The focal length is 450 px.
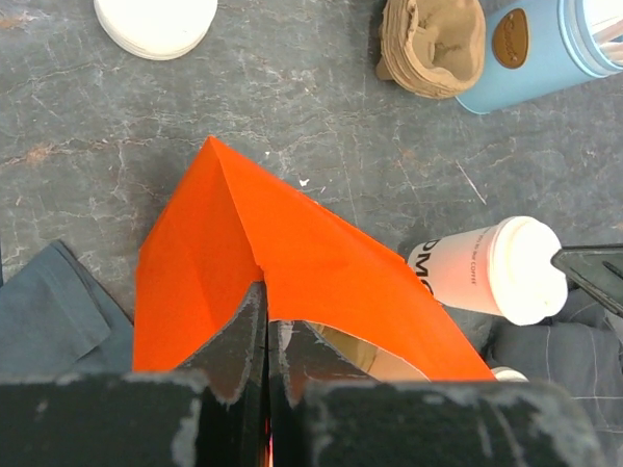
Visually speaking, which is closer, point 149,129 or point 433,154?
point 149,129

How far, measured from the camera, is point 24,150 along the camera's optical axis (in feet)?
1.045

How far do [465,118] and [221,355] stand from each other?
53.5 cm

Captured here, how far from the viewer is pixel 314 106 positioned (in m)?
0.448

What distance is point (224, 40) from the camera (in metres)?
0.402

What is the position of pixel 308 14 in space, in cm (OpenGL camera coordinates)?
(-0.4, 21.8, -44.8)

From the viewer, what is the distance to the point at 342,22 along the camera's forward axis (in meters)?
0.468

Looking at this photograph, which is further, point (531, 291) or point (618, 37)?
point (618, 37)

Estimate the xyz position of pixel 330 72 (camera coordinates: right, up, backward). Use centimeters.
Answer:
(1.8, 16.3, -45.9)

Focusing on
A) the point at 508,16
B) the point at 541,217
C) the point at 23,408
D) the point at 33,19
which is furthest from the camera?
the point at 541,217

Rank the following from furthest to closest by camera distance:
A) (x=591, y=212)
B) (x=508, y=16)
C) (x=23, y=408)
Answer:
(x=591, y=212)
(x=508, y=16)
(x=23, y=408)

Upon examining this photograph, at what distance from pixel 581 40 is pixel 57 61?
446mm

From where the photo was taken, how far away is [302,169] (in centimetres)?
44.0

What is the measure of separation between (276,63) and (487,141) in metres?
0.293

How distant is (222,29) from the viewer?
1.316 feet

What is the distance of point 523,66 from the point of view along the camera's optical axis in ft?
1.533

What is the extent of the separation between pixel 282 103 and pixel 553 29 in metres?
0.258

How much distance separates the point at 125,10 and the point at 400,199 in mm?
322

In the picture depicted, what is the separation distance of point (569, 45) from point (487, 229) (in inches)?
7.39

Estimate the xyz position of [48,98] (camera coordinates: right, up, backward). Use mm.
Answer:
(-202, 104, -328)

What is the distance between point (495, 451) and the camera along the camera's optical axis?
3.1 centimetres

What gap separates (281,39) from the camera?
43.2 centimetres

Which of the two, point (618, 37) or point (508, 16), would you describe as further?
point (508, 16)
